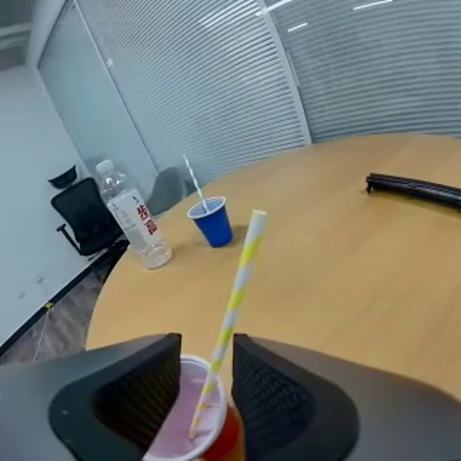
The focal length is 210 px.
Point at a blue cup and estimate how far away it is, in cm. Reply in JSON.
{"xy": [213, 221], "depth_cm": 37.7}
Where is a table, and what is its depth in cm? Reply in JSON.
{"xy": [396, 281], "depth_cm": 19.3}
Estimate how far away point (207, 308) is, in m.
0.285
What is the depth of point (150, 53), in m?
1.034
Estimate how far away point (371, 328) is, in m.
0.168
